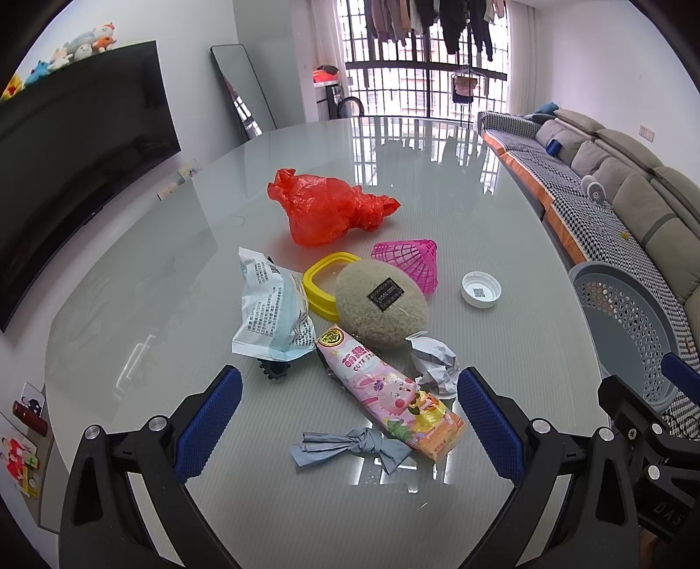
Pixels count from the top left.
Q1. For this image, determine the depth of point 504,386. Answer in m. No need to be exact.
A1. 0.17

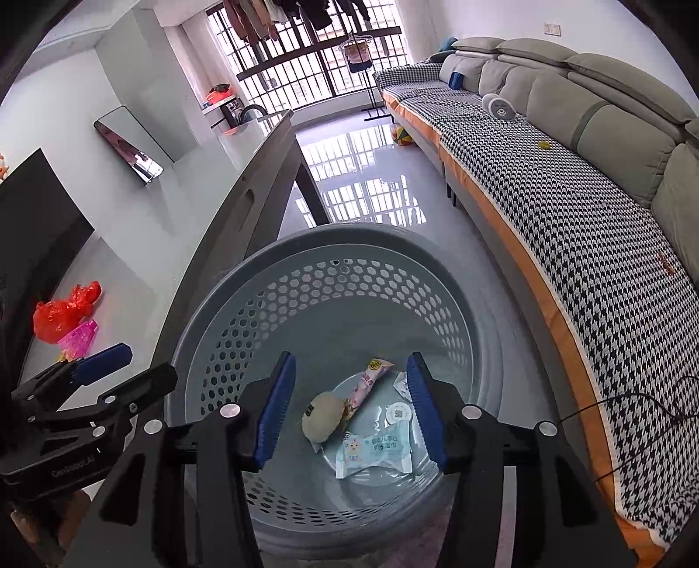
Q2. For this image, determine the depth of point 245,240. Answer in m. No need to be exact.
A2. 0.38

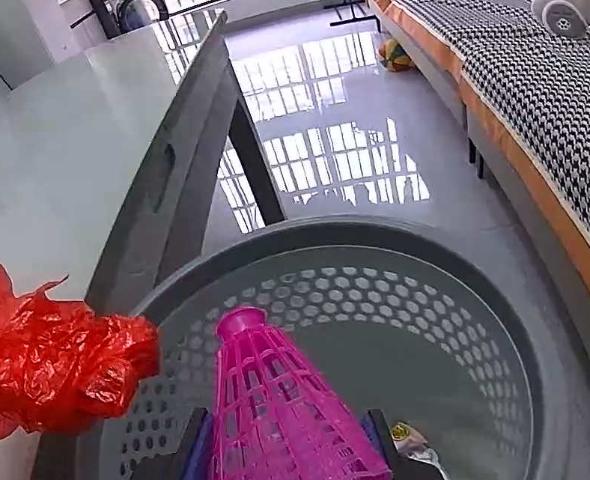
Q3. For this image, determine the depth of point 544,249. Answer in m. No need to be exact.
A3. 0.87

